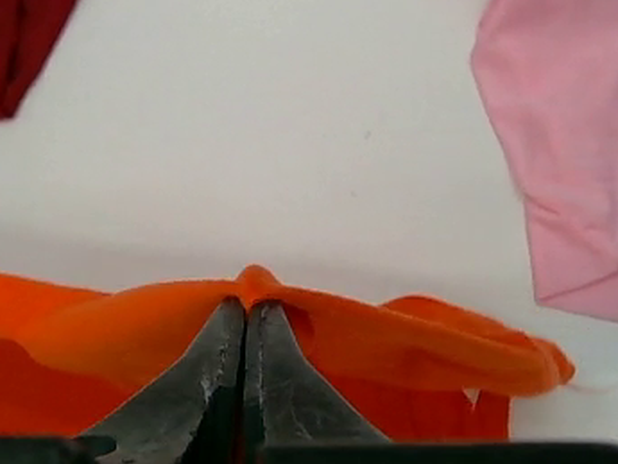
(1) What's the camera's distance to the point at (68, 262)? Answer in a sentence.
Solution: The camera's distance to the point at (68, 262) comes out to 584 millimeters.
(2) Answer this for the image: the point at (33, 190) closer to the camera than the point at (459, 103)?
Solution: no
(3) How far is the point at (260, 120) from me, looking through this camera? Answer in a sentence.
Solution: Measured from the camera, the point at (260, 120) is 586 millimeters away.
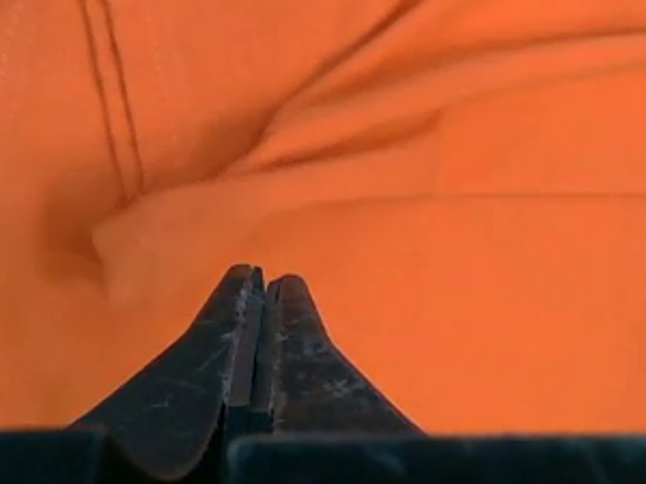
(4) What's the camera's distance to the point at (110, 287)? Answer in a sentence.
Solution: The camera's distance to the point at (110, 287) comes out to 252 millimeters.
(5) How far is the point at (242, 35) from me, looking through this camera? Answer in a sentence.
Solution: Measured from the camera, the point at (242, 35) is 261 millimeters away.
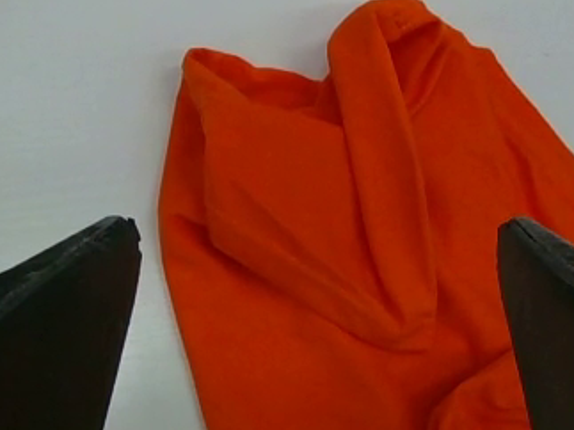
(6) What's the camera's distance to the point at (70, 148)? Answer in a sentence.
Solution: The camera's distance to the point at (70, 148) comes out to 379 millimeters.
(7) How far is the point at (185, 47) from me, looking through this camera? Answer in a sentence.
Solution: Measured from the camera, the point at (185, 47) is 402 millimeters away.
